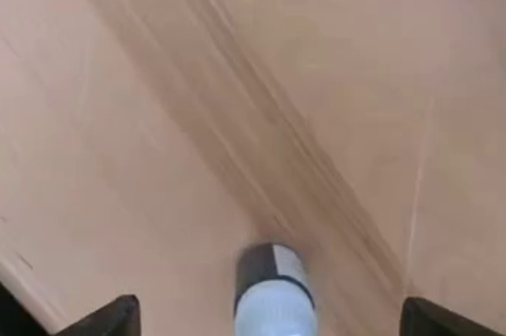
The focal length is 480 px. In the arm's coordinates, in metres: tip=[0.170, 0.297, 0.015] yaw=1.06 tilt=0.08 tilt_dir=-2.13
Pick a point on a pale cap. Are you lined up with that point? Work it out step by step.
Pale cap: pixel (274, 312)
Where the gripper would land: (279, 316)
Error right in the image ≈ -0.001 m
Error up in the image ≈ 0.010 m
Image right, in the arm's axes = (cos(yaw), sin(yaw)) = (cos(1.06), sin(1.06)) = (0.489, 0.872)
Image up, in the arm's axes = (-sin(yaw), cos(yaw)) = (-0.872, 0.489)
Move = error right × image right + error up × image up = -0.001 × (0.489, 0.872) + 0.010 × (-0.872, 0.489) = (-0.009, 0.004) m
Goal = tip + move = (0.170, 0.297) + (-0.009, 0.004) = (0.161, 0.301) m
Distance to move = √((-0.009)² + 0.004²) = 0.010 m
Lined up (within 0.02 m)? 0.010 < 0.02, so yes
